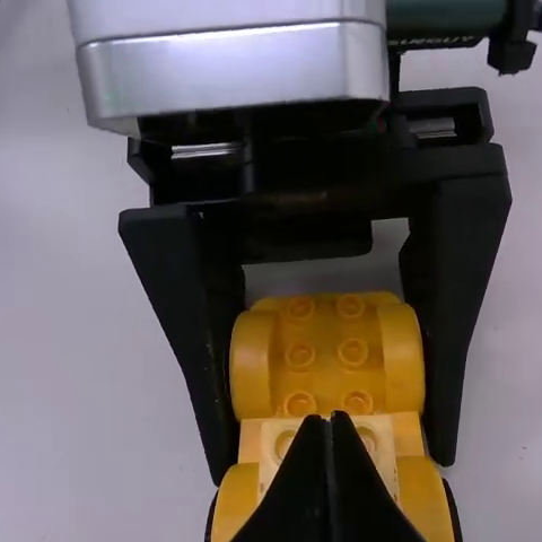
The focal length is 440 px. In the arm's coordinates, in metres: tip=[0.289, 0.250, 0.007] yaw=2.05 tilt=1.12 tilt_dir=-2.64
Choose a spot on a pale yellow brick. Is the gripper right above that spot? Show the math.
Pale yellow brick: pixel (404, 429)
Spot straight below the gripper: (334, 490)
Error right in the picture: about 0.019 m
Error up in the picture: about 0.009 m
Picture right, in the arm's axes = (cos(yaw), sin(yaw)) = (cos(2.05), sin(2.05)) = (-0.461, 0.887)
Picture up, in the arm's axes = (-sin(yaw), cos(yaw)) = (-0.887, -0.461)
Move = error right * picture right + error up * picture up = 0.019 * (-0.461, 0.887) + 0.009 * (-0.887, -0.461) = (-0.017, 0.013) m
New position = tip + move = (0.289, 0.250) + (-0.017, 0.013) = (0.272, 0.263) m
Length of the move = sqrt((-0.017)^2 + 0.013^2) = 0.021 m
Lined up (within 0.02 m)? 0.021 >= 0.02, so no
